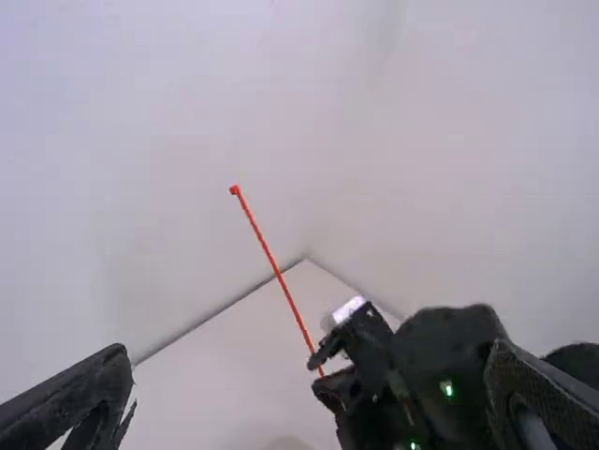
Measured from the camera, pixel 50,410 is 2.6 in away.
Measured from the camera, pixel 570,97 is 28.0 in away.
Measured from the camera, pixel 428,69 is 32.6 in away.
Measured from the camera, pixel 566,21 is 26.9 in away.
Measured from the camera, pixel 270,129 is 25.6 in away.
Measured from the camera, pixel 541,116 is 29.2 in away.
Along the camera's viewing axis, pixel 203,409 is 23.9 in out.
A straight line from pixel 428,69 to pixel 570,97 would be 11.4 in long.
